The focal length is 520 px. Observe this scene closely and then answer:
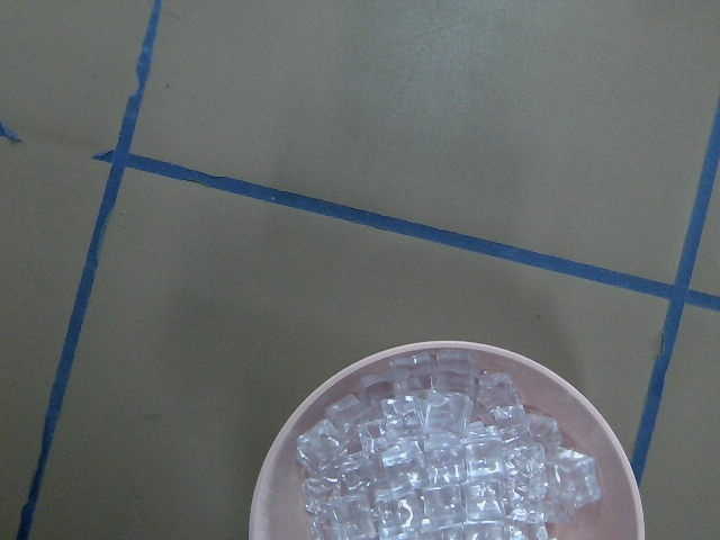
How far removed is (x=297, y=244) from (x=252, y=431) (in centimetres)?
13.5

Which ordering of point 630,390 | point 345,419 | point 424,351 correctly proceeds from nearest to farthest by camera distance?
point 424,351 → point 345,419 → point 630,390

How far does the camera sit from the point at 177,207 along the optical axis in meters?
0.37

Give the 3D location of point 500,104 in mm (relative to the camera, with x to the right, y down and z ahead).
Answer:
(98, -116, 366)

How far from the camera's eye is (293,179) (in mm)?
369

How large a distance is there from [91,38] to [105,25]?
0.045 ft

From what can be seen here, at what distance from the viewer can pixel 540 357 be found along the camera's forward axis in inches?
14.29

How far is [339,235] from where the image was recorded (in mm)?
367

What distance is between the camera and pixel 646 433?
0.36m

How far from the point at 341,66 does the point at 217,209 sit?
0.13 meters

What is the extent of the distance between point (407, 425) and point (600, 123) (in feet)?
0.81

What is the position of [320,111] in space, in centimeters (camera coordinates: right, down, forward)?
(-2.9, -11.1, 36.9)

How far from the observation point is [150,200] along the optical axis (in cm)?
37.1

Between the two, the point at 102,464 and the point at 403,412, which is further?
the point at 102,464

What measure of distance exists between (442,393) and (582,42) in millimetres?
264

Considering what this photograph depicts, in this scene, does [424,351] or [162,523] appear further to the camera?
[162,523]

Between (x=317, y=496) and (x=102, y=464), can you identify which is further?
(x=102, y=464)

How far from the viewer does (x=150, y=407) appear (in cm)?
36.9

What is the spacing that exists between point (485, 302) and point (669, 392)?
0.14 meters

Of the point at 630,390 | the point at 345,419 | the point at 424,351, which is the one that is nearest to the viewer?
the point at 424,351

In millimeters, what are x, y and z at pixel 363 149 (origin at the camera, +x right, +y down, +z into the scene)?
(2, -84, 368)

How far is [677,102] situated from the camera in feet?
1.19

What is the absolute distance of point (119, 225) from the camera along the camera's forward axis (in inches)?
14.60
